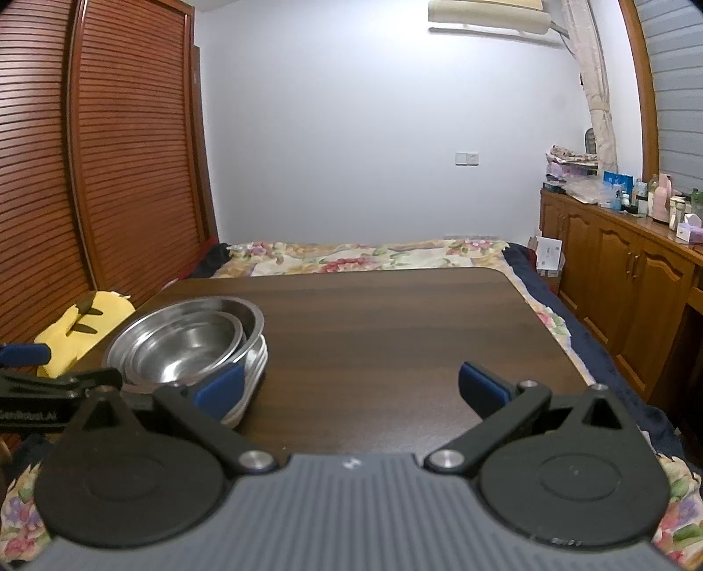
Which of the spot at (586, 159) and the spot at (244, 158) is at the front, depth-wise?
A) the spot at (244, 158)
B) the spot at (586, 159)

B)

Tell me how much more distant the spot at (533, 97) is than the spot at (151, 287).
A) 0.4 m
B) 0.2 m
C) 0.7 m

C)

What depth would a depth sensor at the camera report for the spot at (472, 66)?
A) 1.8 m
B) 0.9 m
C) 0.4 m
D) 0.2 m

A)

